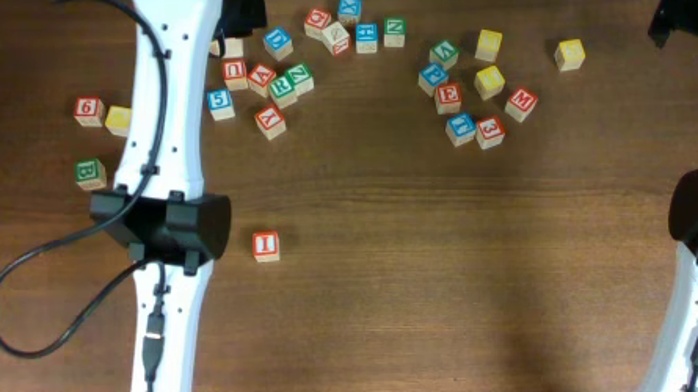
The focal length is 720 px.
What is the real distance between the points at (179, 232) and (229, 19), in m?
0.252
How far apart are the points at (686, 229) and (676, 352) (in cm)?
11.7
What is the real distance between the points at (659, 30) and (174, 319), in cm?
59.2
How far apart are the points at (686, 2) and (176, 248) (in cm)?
58.5
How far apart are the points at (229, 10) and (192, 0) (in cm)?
13.5
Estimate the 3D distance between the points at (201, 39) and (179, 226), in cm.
15.6
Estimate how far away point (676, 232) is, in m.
0.644
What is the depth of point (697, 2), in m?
0.764
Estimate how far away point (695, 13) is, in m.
0.761
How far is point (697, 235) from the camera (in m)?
0.615
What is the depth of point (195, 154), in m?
0.614
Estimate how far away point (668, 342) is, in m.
0.664
